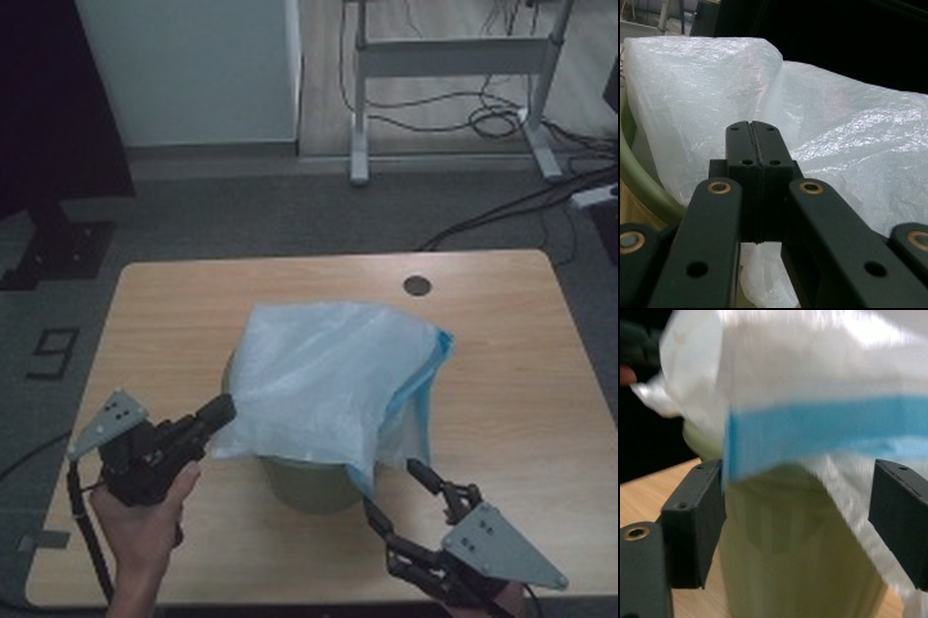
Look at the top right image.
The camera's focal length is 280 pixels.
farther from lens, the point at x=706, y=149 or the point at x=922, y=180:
point at x=922, y=180
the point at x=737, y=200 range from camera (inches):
2.7
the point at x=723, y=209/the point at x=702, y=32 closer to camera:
point at x=723, y=209
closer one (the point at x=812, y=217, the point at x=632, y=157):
point at x=812, y=217
